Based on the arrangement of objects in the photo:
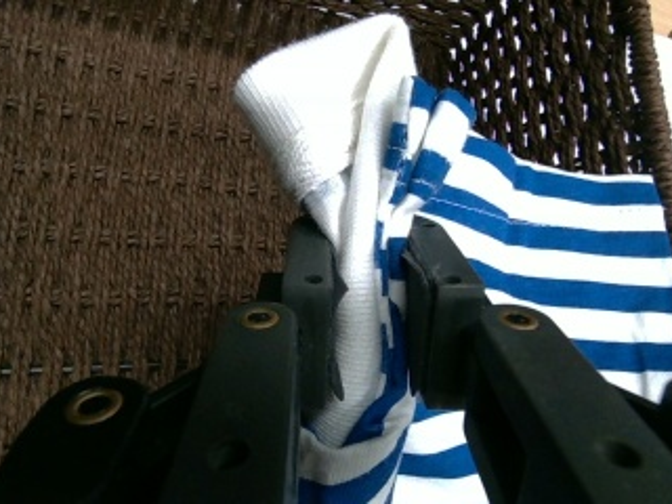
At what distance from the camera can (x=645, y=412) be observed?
0.213 feet

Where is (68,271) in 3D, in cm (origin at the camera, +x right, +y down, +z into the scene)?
(-10.3, 0.8, 17.4)

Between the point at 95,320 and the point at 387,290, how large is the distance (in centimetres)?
13.0

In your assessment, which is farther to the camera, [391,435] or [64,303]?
[64,303]

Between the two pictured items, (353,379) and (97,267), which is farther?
(97,267)

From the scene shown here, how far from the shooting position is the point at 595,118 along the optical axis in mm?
181

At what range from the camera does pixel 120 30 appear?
0.200 m

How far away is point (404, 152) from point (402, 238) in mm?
19

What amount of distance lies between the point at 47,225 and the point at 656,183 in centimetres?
22.3

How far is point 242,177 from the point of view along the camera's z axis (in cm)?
21.1

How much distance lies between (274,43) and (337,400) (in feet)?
0.653

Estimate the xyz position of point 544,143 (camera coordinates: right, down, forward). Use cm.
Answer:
(9.3, -4.8, 20.2)

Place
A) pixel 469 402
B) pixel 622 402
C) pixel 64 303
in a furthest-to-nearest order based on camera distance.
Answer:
pixel 64 303 → pixel 469 402 → pixel 622 402

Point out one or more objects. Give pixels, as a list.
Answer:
- cloth (561, 242)

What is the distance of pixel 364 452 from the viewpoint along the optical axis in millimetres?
90

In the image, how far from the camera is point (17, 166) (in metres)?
0.173

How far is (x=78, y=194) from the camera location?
0.590ft

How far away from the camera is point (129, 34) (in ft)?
0.661
